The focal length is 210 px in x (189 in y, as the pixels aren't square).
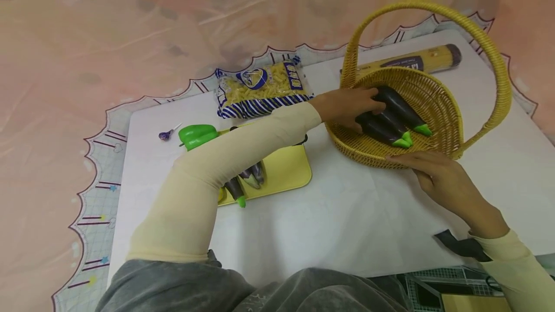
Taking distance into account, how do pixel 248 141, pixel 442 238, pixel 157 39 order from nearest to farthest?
pixel 248 141 → pixel 442 238 → pixel 157 39

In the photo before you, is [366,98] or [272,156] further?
[272,156]

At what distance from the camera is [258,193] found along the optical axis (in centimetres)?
48.8

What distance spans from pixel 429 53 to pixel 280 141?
47.9cm

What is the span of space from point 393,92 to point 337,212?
32.5cm

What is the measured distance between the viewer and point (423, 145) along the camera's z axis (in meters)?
0.45

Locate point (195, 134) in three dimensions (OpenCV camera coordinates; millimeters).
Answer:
(-211, -58, 501)

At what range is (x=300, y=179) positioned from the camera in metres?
0.48

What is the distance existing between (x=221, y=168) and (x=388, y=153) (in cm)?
37.4

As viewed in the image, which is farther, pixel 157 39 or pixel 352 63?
pixel 157 39

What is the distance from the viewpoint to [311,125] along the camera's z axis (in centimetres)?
32.9

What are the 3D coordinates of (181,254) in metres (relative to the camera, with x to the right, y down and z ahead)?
(-0.092, 0.098, 0.188)

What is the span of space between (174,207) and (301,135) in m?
0.21

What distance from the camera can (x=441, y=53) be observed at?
0.50 meters

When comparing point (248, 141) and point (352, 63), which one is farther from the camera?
point (352, 63)

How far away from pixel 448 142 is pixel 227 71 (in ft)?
1.86

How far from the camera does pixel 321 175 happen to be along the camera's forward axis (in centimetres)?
48.1

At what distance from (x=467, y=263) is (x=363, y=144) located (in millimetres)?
299

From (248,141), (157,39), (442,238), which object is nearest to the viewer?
(248,141)

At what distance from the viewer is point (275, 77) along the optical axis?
0.53m

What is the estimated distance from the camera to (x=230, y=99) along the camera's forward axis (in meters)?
0.54

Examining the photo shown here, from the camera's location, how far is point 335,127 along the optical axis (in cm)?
51.2

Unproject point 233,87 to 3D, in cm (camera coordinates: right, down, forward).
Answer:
(-13.5, -20.8, 56.3)
